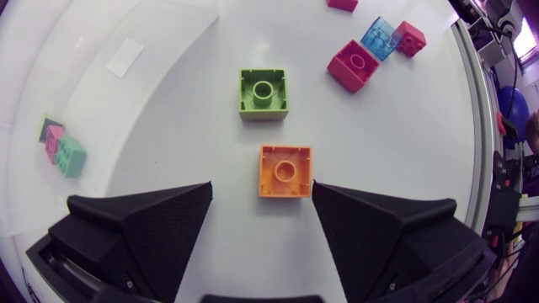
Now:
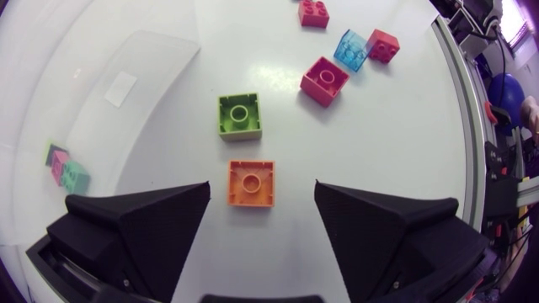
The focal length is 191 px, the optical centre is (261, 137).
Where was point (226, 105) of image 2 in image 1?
[248, 80]
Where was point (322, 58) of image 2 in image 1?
[353, 41]
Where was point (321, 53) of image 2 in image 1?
[349, 36]
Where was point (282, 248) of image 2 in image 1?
[297, 241]
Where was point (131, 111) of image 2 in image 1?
[136, 82]
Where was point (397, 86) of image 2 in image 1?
[420, 81]
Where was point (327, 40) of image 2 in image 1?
[353, 25]
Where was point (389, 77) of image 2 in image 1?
[412, 71]
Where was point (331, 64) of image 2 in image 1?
[361, 49]
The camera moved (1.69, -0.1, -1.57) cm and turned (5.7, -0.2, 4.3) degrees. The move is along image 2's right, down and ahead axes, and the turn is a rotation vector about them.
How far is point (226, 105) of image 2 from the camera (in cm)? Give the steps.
In image 1: (248, 80)
Lens distortion: small
Without the rotation = (248, 80) rotated by (-5.7, 0.2, -4.3) degrees = (246, 101)
Disparity in x = 246 - 226 = 20 px
Pixels from centre = 246 - 261 = -15 px
Depth = (focal length * move right - pixels from centre * move ahead) / disparity = (191 * 1.69 - (-15) * (-1.57)) / 20 = (322.79 - 23.55) / 20 = 299.24 / 20 = 15.0 cm
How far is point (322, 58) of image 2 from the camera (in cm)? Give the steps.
In image 1: (353, 41)
Lens distortion: too large to triangulate
Estimated depth ~ 15.4 cm
